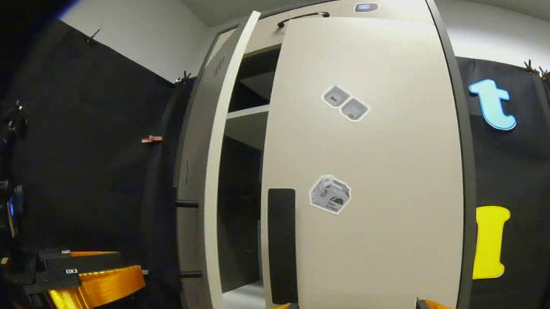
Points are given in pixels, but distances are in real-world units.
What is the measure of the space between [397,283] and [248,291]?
1.410 ft

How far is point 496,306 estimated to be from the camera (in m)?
0.476

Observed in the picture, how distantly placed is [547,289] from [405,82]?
42.73 inches

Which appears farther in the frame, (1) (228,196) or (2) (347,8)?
(1) (228,196)

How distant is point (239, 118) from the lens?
52.7cm

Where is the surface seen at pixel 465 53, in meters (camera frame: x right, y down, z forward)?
(0.915, -0.675, 0.930)

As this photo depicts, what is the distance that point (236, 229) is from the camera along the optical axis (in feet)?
2.030

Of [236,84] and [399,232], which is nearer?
[399,232]

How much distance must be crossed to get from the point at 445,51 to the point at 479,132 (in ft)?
2.240

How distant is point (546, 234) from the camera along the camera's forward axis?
45.7 cm

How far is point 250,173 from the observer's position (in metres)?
0.707

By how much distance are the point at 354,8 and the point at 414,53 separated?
0.219 meters

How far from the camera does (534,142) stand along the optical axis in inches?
23.02

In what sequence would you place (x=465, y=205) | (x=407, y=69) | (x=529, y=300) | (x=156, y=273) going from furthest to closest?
(x=156, y=273) → (x=529, y=300) → (x=407, y=69) → (x=465, y=205)

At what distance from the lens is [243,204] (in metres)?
0.660

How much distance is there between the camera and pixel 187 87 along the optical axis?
127.4cm

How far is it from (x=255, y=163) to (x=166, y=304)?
0.947 meters

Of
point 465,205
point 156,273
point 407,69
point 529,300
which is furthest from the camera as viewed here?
point 156,273

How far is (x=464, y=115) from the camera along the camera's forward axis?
10.11 inches

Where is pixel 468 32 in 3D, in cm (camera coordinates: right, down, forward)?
(101.0, -90.5, 97.8)

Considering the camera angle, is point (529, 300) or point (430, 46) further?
point (529, 300)

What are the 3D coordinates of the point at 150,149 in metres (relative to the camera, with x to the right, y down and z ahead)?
(-0.648, -0.059, 1.170)

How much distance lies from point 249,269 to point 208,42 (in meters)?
1.955
